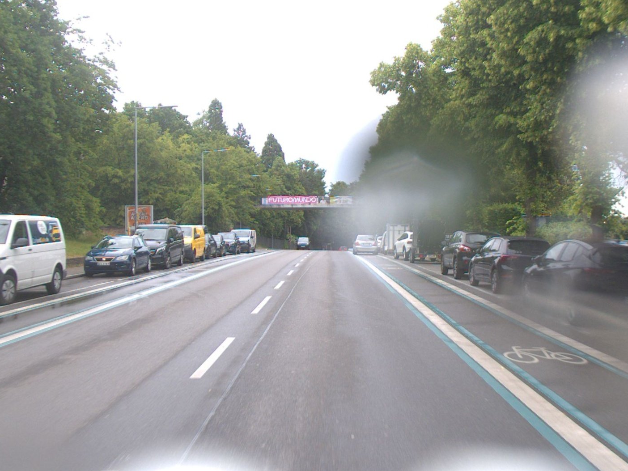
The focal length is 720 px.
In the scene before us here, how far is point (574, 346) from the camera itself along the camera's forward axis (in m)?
9.66

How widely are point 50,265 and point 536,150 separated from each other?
18.0m

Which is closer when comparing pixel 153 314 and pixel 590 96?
pixel 153 314

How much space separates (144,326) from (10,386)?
4.42 m

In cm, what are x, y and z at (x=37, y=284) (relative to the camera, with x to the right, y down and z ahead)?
(-678, 114, 1803)

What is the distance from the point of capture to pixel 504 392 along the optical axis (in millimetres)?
6858

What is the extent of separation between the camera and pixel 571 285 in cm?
1279

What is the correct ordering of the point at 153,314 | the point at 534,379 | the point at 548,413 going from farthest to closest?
1. the point at 153,314
2. the point at 534,379
3. the point at 548,413

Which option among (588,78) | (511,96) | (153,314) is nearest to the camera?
(153,314)

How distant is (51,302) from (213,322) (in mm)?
6223

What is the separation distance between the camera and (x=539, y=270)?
14.5 meters

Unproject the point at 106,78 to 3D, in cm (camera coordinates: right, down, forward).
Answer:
(-1297, -935, 4558)

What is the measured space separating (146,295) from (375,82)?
20622mm

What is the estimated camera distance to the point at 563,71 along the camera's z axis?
1901 centimetres

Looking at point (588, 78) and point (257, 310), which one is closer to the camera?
point (257, 310)

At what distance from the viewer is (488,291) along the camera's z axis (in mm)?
18202

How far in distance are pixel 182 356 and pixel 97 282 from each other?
51.1 ft

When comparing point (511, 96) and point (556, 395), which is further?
point (511, 96)

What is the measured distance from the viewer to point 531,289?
49.6 feet

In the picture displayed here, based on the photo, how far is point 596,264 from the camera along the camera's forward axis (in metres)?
12.1

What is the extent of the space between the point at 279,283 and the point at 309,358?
39.7 feet

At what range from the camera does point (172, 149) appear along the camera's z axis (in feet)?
263

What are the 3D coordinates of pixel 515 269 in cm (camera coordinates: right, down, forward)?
(506, 80, 1798)
